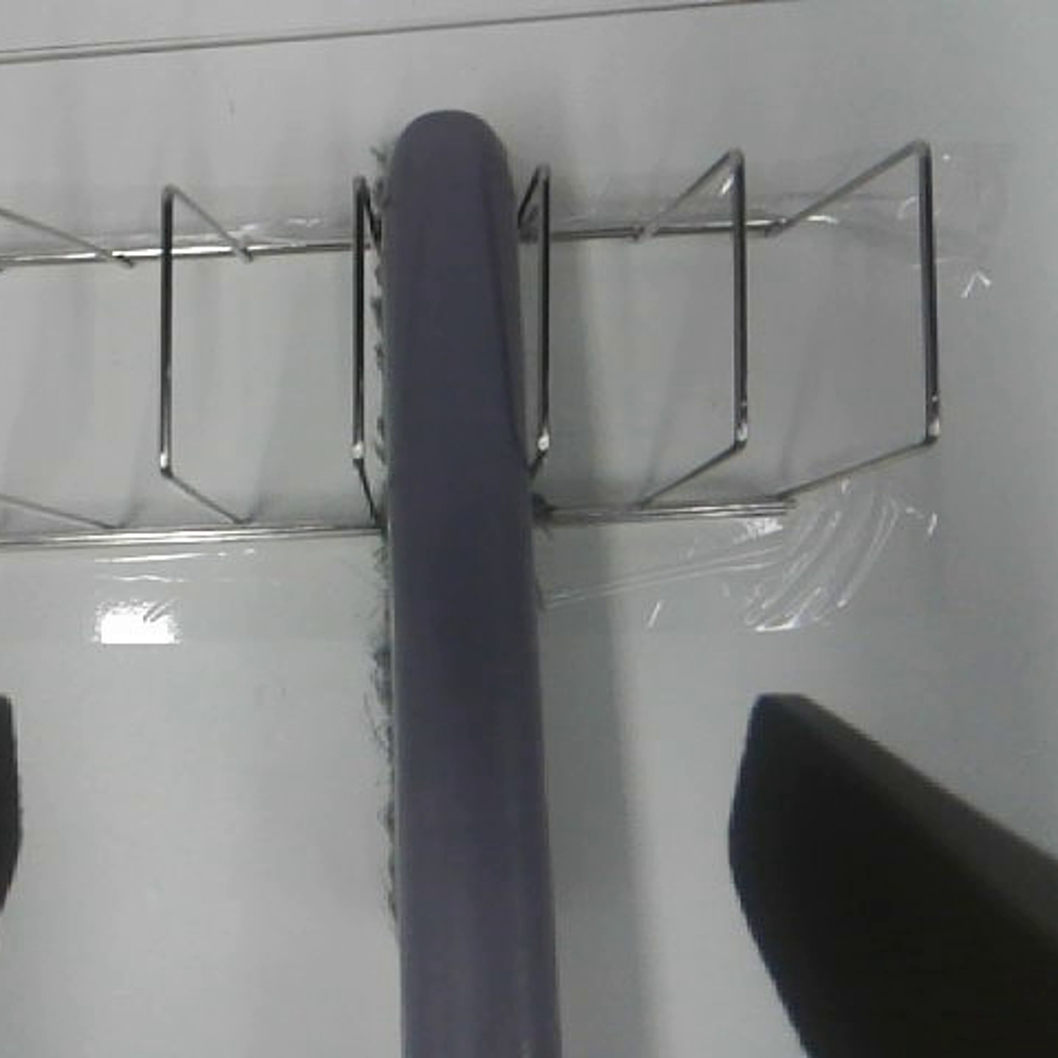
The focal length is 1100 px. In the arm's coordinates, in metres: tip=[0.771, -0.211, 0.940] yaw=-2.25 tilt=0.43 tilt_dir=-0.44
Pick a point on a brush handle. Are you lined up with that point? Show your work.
Brush handle: at (470, 664)
Spot straight below the gripper: (419, 669)
Error right in the picture ≈ 0.010 m
Error up in the picture ≈ 0.002 m
Picture right, in the arm's axes = (cos(yaw), sin(yaw)) = (cos(-2.25), sin(-2.25)) = (-0.628, -0.778)
Picture up, in the arm's axes = (-sin(yaw), cos(yaw)) = (0.778, -0.628)
Move = error right × picture right + error up × picture up = 0.010 × (-0.628, -0.778) + 0.002 × (0.778, -0.628) = (-0.005, -0.009) m
Target = tip + move = (0.771, -0.211) + (-0.005, -0.009) = (0.766, -0.220) m
Distance to move = √((-0.005)² + (-0.009)²) = 0.010 m
Lined up (within 0.02 m)? 0.010 < 0.02, so yes
